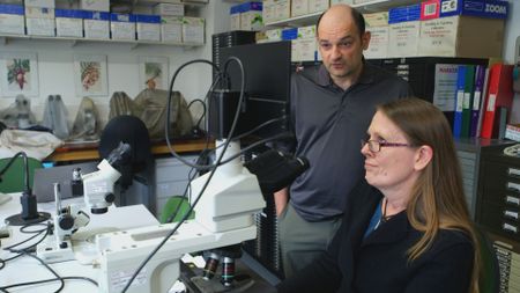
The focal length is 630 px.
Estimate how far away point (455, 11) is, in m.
2.308
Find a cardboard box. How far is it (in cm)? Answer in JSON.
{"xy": [461, 37], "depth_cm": 233.1}
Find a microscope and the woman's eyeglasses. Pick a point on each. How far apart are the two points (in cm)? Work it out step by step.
Microscope: at (82, 211), depth ≈ 189.2 cm
Woman's eyeglasses: at (380, 144), depth ≈ 158.3 cm
Difference in the image plane ≈ 85.8 cm
Depth difference = 189.2 - 158.3 = 30.9 cm
Distance = √(difference in the image plane² + depth difference²) = √(85.8² + 30.9²) = 91.2 cm
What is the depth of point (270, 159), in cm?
131.6
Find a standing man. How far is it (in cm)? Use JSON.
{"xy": [331, 134], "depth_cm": 201.7}
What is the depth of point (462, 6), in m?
2.294
